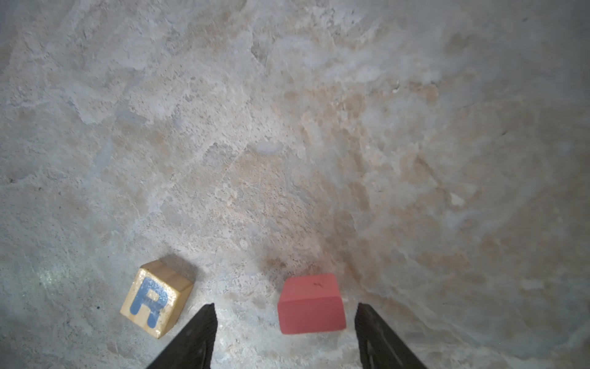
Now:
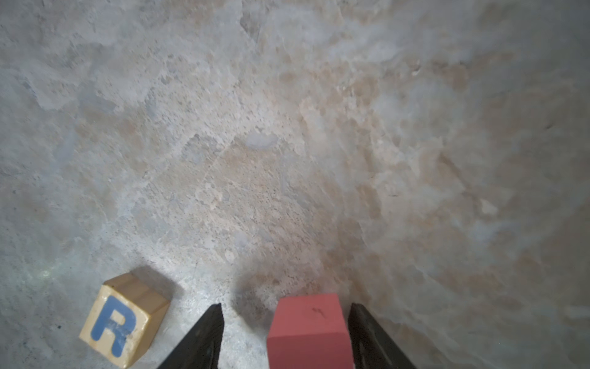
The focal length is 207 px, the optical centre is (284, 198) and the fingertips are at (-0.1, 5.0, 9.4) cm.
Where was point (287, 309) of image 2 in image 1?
[293, 285]
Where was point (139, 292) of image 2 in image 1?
[168, 275]
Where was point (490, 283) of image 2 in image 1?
[459, 262]
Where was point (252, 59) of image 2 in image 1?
[261, 80]
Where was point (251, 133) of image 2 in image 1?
[260, 141]
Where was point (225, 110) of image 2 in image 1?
[239, 122]
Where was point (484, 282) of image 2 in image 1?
[455, 261]
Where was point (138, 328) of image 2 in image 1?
[169, 303]
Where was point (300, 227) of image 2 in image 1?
[302, 219]
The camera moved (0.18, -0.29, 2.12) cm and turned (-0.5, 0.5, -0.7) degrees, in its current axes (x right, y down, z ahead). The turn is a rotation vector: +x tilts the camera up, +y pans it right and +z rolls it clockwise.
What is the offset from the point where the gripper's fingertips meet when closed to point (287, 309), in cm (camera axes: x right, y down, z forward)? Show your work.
In image 1: (293, 285)
Lens distortion: small
With the camera's turn undone = (293, 285) rotated by (0.5, -0.5, 0.7) degrees = (290, 283)
Disparity in y = 283 - 309 = -26 px
Pixels from centre = 283 - 198 = 85 px
Depth = (focal length * move down - pixels from centre * move ahead) / disparity = (207 * (-0.29) - 85 * 2.12) / (-26) = (-60.03 - 180.2) / (-26) = -240.23 / (-26) = 9.2 cm
Right of the camera ≈ 0.2 cm
Down from the camera ≈ 4.6 cm
Offset = (right, down, depth) - fingertips = (0.2, 4.6, 9.2) - (-0.1, 5.0, 9.4) = (0.3, -0.4, -0.2) cm
Is that point where the fingertips would close? yes
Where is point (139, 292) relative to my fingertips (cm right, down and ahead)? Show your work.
In image 1: (168, 275)
Lens distortion: small
With the camera's turn undone = (168, 275) rotated by (0.5, -0.5, 0.7) degrees = (165, 272)
Disparity in x = 165 - 139 = 26 px
Pixels from centre = 165 - 284 = -119 px
Depth = (focal length * move right - pixels from centre * move ahead) / disparity = (207 * 0.18 - (-119) * 2.12) / 26 = (37.26 - (-252.28)) / 26 = 289.54 / 26 = 11.1 cm
Right of the camera ≈ -7.8 cm
Down from the camera ≈ 4.7 cm
Offset = (right, down, depth) - fingertips = (-7.8, 4.7, 11.1) - (-0.1, 5.0, 9.4) = (-7.7, -0.3, 1.7) cm
Is that point where the fingertips would close? no
